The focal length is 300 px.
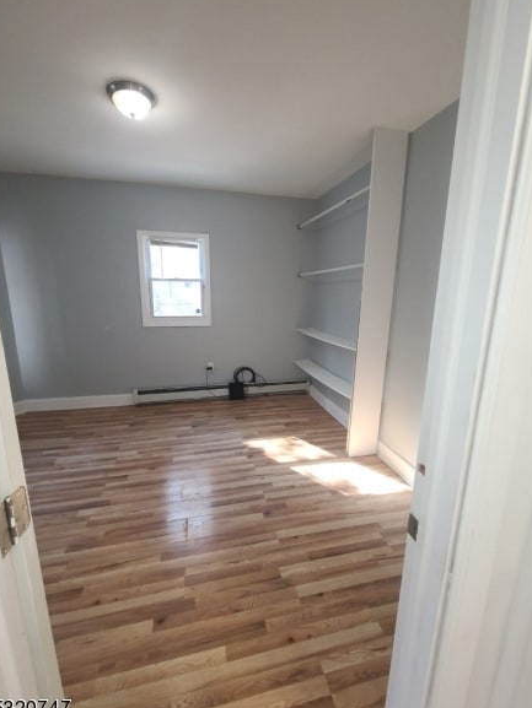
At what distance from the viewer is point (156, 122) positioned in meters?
2.10

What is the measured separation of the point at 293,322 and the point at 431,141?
8.08ft

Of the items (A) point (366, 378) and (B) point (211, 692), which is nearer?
(B) point (211, 692)

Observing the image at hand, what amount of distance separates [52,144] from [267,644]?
142 inches

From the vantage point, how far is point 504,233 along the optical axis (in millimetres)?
471

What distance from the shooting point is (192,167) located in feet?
9.53

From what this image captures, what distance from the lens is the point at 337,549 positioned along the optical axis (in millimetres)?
1742

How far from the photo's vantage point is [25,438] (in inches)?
115

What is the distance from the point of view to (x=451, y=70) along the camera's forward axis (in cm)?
158

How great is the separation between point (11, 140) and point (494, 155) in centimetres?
335

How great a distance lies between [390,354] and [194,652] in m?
2.23

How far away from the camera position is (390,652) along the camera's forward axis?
4.08 feet

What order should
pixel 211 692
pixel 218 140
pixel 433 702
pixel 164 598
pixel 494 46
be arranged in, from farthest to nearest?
pixel 218 140 > pixel 164 598 > pixel 211 692 > pixel 433 702 > pixel 494 46

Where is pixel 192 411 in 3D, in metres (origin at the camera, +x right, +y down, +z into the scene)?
(-0.89, 0.70, 3.62)

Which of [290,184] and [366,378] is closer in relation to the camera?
[366,378]

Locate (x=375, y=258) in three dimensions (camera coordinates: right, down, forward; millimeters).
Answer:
(857, -752, 2351)

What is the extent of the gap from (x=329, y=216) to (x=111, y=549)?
12.1 ft

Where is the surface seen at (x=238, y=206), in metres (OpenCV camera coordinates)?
(-0.34, -1.82, 3.68)

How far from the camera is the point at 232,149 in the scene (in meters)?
2.51

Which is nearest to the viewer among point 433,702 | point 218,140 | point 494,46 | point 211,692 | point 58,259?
point 494,46

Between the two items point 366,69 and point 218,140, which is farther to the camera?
point 218,140

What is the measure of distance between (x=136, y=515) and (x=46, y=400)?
2.45 metres

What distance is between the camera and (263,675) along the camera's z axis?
1154 millimetres
